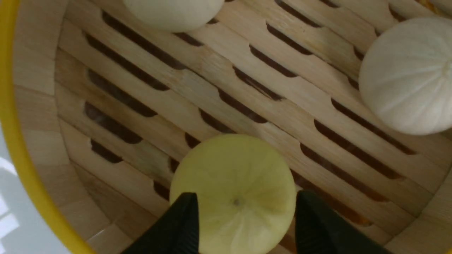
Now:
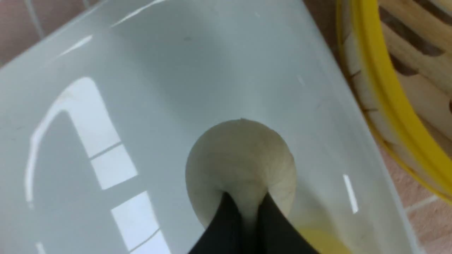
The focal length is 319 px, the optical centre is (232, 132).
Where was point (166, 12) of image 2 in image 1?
out of view
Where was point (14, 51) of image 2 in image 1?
out of view
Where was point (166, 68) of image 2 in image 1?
out of view
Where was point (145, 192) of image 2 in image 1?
out of view
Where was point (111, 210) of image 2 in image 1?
out of view
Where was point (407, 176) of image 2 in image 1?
hidden
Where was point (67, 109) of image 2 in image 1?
out of view
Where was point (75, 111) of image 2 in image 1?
out of view
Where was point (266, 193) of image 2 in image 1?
on the gripper
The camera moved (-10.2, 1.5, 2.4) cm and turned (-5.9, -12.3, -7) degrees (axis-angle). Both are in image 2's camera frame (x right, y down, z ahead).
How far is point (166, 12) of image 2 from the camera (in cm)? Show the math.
In image 1: out of view, so can't triangulate
Depth ≈ 19.9 cm
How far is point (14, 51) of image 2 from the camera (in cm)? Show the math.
In image 1: out of view, so can't triangulate
Depth ≈ 23.1 cm
